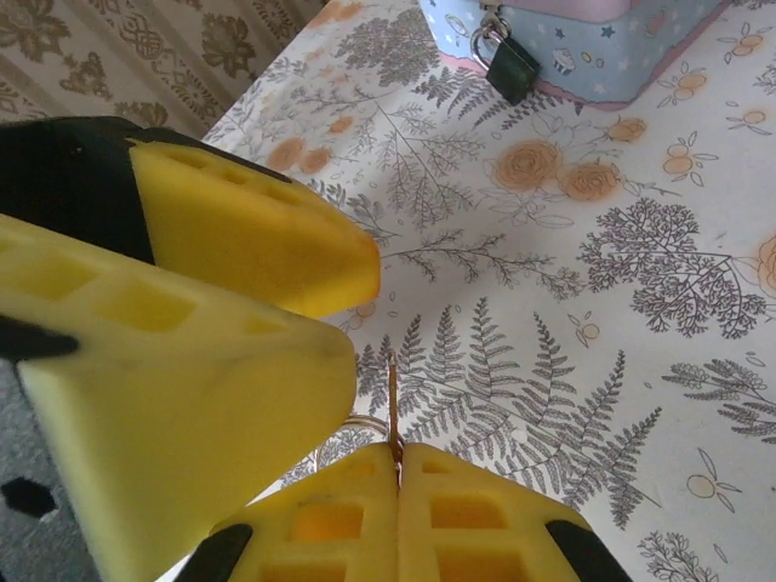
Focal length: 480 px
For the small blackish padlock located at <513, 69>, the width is 0.028 metres.
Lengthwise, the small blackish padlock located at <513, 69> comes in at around 0.053 metres.
